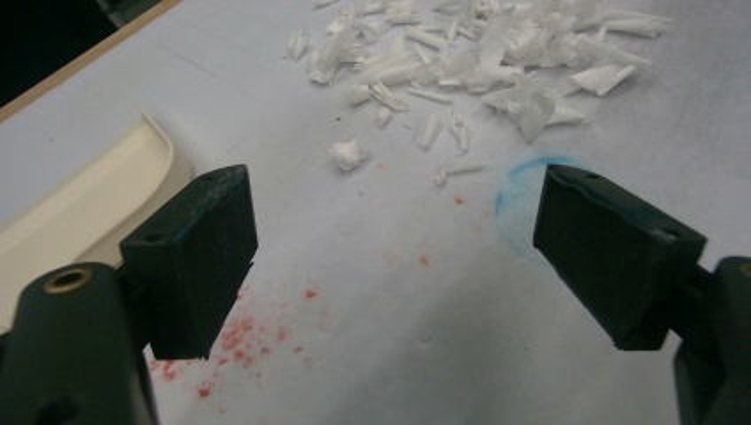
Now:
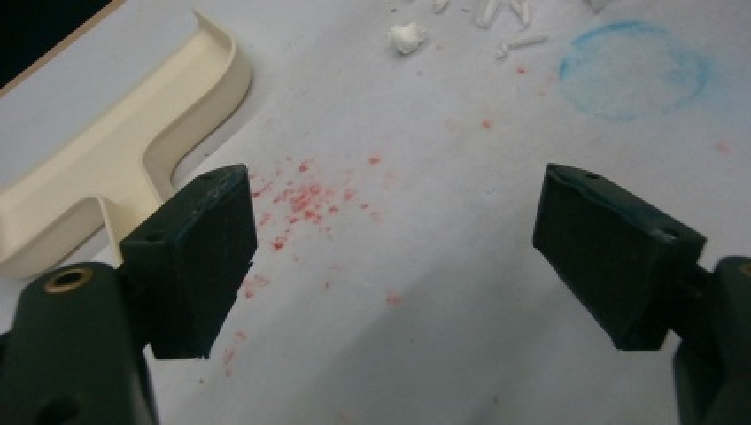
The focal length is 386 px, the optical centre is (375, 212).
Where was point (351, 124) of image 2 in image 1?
[289, 247]
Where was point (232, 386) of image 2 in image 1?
out of view
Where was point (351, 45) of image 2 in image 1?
[295, 154]
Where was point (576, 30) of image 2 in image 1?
[511, 161]
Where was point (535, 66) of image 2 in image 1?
[473, 197]
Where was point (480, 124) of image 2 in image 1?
[419, 260]
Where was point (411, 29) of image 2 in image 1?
[353, 146]
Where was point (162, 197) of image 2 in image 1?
hidden
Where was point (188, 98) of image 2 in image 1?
[123, 199]
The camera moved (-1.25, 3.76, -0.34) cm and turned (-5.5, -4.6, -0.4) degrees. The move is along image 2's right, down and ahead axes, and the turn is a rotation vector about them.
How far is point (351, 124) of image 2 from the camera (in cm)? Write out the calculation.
In image 1: (289, 247)
Lens distortion: small
Corrected for the turn = (289, 247) rotated by (5.5, 4.6, 0.4) degrees = (321, 209)
Disparity in y = 209 - 124 = 85 px
Pixels from centre = 209 - 212 = -3 px
Depth = (focal length * move down - pixels from centre * move ahead) / disparity = (386 * 3.76 - (-3) * (-0.34)) / 85 = (1451.36 - 1.02) / 85 = 1450.34 / 85 = 17.1 cm
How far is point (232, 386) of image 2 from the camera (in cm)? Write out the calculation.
In image 1: out of view, so can't triangulate
Depth ≈ 12.9 cm
